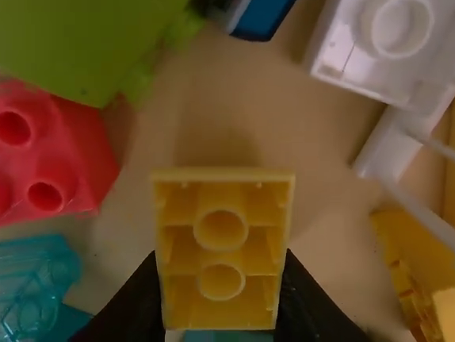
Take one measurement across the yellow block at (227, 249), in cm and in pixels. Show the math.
Actual size ≈ 3.2 cm
Edges: (157, 249), (285, 249)
Size in pixels = 285 - 157 = 128 px
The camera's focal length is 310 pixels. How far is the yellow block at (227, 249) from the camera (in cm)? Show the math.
Depth = focal length * actual size / size in pixels = 310 * 3.2 / 128 = 7.8 cm
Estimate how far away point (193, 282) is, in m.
0.085
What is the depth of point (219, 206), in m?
0.072
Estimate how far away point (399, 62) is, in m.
0.072
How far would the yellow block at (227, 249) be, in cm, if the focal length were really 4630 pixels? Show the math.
Depth = focal length * actual size / size in pixels = 4630 * 3.2 / 128 = 115.8 cm
